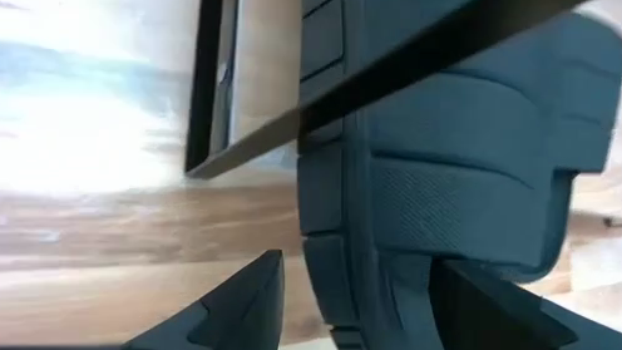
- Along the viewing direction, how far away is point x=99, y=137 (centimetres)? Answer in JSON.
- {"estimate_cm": 17.6}
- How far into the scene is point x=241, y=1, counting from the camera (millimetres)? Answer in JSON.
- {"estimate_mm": 212}
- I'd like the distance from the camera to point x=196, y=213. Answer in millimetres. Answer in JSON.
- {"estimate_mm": 191}
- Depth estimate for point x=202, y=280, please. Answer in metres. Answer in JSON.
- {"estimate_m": 0.188}
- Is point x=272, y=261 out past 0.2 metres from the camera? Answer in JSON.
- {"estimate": false}
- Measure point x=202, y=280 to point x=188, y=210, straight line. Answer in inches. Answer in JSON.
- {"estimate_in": 1.3}
